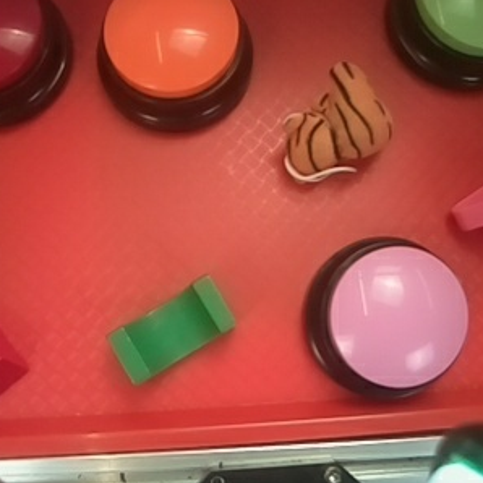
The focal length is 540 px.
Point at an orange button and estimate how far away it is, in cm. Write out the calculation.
Pixel: (172, 23)
Edge pixels: (104, 34), (239, 34)
Size in the image = 239 - 104 = 135 px
Physical size ≈ 7.3 cm
Distance = focal length × physical size / size in the image = 540 × 7.3 / 135 = 29.2 cm
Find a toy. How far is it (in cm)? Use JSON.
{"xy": [349, 125], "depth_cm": 29.4}
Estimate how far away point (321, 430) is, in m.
0.294
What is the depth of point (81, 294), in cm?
31.1
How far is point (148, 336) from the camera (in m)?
0.297
